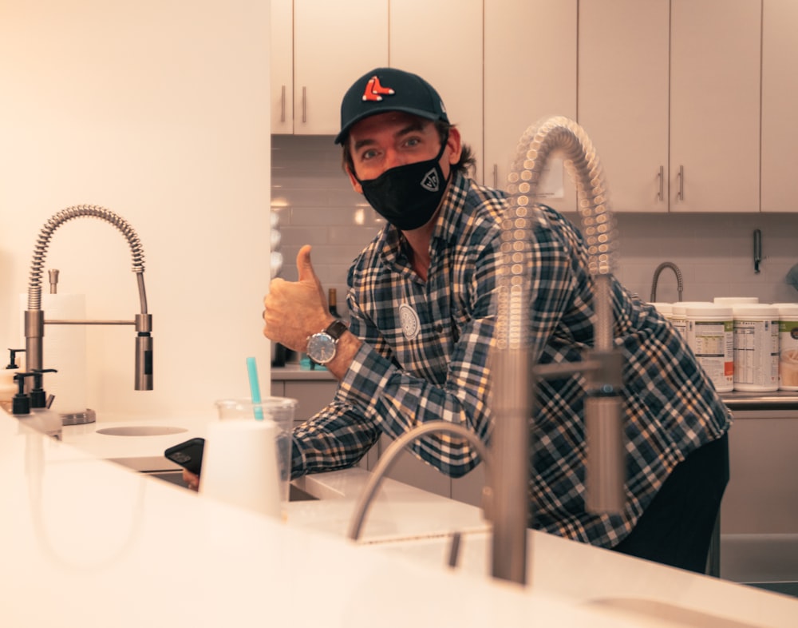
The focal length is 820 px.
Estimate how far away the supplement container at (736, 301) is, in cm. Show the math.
Edges: (713, 301), (759, 301)
Real span ≈ 18.0 cm
Span in the image = 759 - 713 = 46 px
Depth = focal length * real span / span in the image = 820 * 18.0 / 46 = 320.9 cm
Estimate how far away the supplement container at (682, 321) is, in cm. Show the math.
Edges: (709, 301), (683, 339)
Real span ≈ 17.3 cm
Span in the image = sqrt((709 - 683)^2 + (339 - 301)^2) = 46 px
Depth = focal length * real span / span in the image = 820 * 17.3 / 46 = 308.4 cm
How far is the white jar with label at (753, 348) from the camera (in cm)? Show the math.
Edges: (755, 304), (756, 392)
Real span ≈ 33.3 cm
Span in the image = sqrt((756 - 755)^2 + (392 - 304)^2) = 88 px
Depth = focal length * real span / span in the image = 820 * 33.3 / 88 = 310.3 cm
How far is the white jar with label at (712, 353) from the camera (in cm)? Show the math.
Edges: (717, 304), (718, 392)
Real span ≈ 32.5 cm
Span in the image = sqrt((718 - 717)^2 + (392 - 304)^2) = 88 px
Depth = focal length * real span / span in the image = 820 * 32.5 / 88 = 302.8 cm
